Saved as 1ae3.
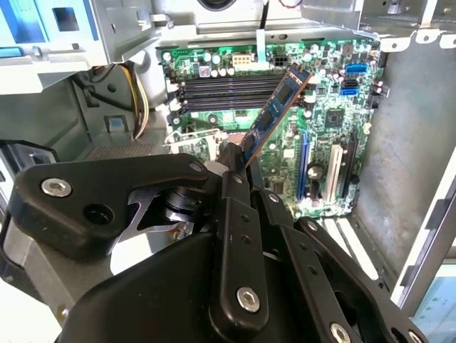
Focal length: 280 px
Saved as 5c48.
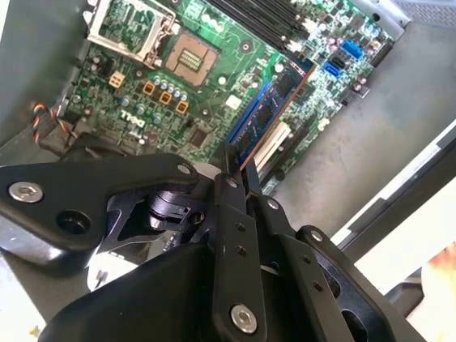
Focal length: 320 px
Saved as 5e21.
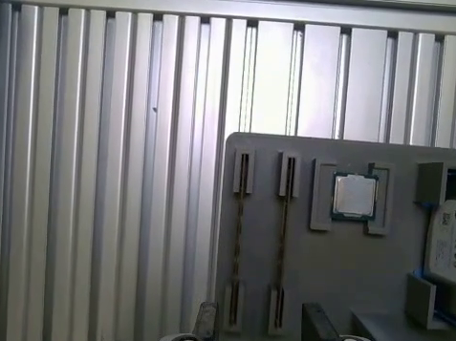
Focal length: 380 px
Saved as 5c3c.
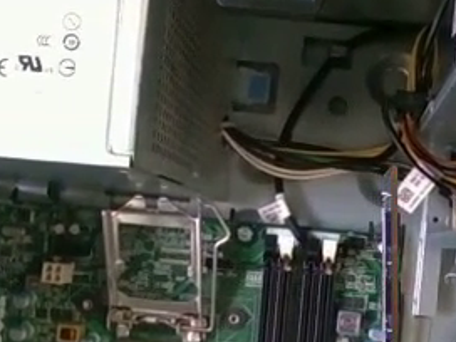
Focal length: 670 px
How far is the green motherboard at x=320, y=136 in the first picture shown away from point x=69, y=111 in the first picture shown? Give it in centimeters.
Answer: 29.7 cm
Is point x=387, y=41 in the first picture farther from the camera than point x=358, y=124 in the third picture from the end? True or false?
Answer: false
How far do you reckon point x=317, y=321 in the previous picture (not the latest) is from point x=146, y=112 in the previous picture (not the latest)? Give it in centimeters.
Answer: 24.1 cm
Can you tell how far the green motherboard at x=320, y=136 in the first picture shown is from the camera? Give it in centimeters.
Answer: 35.3 cm
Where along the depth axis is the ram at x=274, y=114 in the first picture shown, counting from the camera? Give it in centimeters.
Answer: 13.4 cm
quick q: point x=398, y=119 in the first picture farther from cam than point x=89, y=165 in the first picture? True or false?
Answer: true
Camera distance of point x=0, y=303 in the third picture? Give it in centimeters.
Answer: 32.1 cm
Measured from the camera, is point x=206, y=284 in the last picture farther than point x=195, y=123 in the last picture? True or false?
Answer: true
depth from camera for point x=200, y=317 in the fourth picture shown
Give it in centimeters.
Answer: 32.8 cm
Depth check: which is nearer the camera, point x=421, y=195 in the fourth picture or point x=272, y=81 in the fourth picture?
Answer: point x=421, y=195 in the fourth picture
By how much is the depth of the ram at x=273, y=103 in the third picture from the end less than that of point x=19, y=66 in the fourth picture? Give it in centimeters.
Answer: 6.7 cm
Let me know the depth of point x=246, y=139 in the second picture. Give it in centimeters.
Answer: 15.5 cm
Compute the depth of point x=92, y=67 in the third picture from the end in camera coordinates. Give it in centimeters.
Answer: 29.7 cm
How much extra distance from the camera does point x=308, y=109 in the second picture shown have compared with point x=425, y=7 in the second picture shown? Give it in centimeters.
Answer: 9.1 cm
